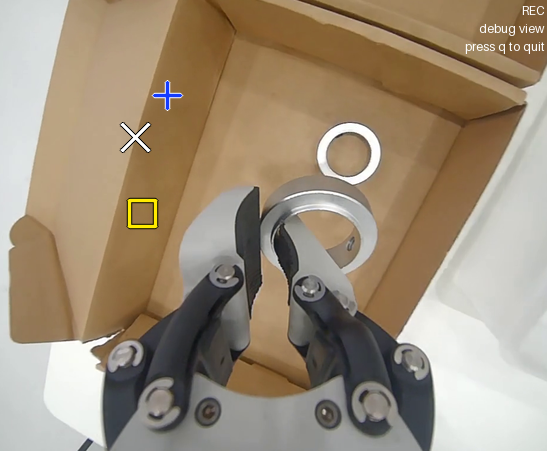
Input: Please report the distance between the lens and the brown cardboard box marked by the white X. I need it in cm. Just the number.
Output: 20.0
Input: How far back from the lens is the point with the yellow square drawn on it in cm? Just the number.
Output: 23.9
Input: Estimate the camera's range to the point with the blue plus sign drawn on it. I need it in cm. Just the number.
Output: 20.4
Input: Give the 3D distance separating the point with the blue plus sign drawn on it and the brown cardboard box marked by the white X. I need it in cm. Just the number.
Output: 3.9
